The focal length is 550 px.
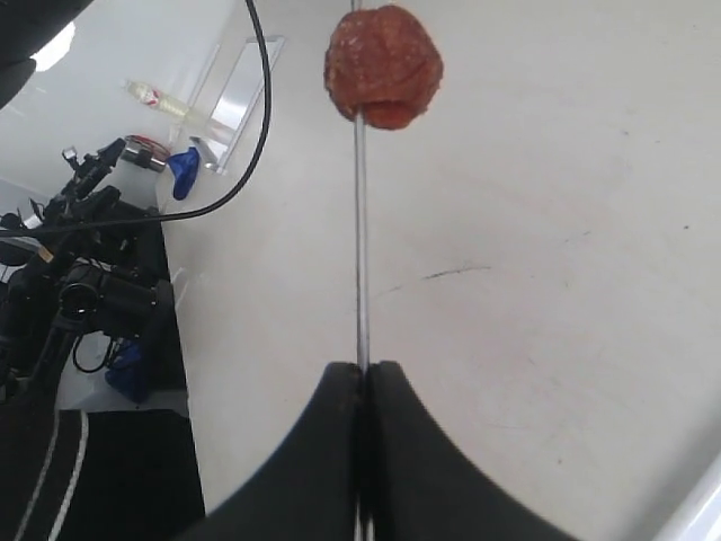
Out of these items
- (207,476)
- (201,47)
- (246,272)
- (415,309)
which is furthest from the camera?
(201,47)

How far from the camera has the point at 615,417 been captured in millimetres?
255

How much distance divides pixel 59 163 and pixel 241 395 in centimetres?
205.0

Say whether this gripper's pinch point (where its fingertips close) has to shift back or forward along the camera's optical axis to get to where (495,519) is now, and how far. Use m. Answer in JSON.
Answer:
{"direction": "back", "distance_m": 0.056}

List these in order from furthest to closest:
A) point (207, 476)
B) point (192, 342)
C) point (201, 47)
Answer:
point (201, 47), point (192, 342), point (207, 476)

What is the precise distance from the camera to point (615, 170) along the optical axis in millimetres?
307

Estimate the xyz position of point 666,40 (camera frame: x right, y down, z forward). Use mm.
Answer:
(171, -116, 312)

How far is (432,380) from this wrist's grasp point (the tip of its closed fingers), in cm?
25.6

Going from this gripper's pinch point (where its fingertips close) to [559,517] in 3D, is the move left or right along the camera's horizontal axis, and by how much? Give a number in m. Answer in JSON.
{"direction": "right", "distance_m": 0.091}

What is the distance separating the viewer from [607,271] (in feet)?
0.94

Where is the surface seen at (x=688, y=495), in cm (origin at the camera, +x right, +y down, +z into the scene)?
(12.6, 9.4, 21.4)

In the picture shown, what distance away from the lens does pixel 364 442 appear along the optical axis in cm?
11.0

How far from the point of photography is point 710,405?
225 mm

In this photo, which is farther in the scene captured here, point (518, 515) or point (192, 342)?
point (192, 342)

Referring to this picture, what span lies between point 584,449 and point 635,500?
0.104 ft

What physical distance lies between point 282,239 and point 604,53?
0.45 meters

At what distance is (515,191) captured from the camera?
0.37 m

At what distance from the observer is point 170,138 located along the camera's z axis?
2.28 m

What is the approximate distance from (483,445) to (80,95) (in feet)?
7.55

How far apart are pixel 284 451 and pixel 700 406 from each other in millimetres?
212

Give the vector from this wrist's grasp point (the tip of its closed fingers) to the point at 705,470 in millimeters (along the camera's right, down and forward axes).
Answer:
(132, 52, 95)

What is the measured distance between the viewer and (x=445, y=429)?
340mm

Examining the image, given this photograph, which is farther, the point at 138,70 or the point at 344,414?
the point at 138,70

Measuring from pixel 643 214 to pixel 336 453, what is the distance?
0.25m

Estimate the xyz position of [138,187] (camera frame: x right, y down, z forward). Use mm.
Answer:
(-874, -240, 2212)

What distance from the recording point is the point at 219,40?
6.735 ft

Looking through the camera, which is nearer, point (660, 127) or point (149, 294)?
point (660, 127)
